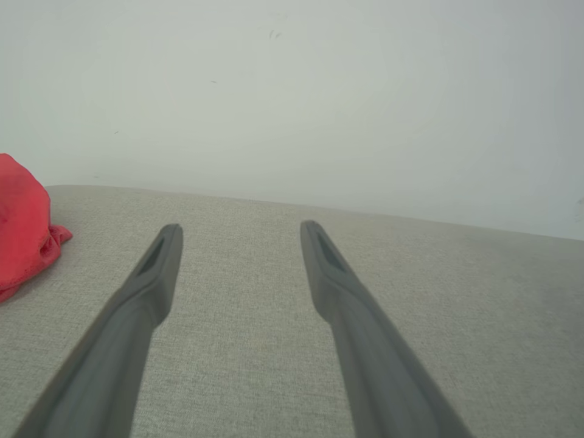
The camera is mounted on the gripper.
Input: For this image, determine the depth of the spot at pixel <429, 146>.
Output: Depth: 0.650 m.
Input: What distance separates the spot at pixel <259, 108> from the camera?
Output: The depth is 0.589 m.
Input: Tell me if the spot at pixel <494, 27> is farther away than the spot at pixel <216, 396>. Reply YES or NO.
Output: YES
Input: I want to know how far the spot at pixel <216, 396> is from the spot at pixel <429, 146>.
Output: About 0.625 m.
